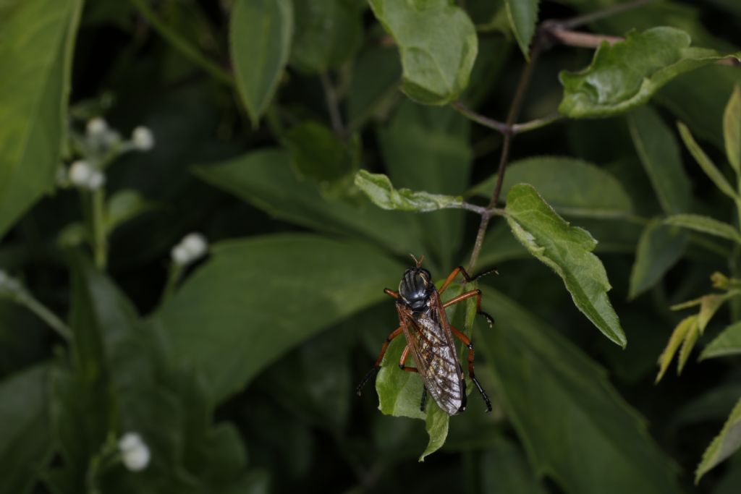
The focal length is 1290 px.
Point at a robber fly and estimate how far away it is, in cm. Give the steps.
Location: (433, 338)
Opposite edges: (420, 258), (448, 414)
Size in pixels = √((448 - 420)² + (414 - 258)²) = 158 px
Physical size ≈ 1.9 cm
Distance = focal length × physical size / size in pixels = 1290 × 1.9 / 158 = 15.5 cm
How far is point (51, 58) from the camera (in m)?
0.20
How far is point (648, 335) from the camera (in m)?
0.21
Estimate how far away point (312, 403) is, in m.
0.23
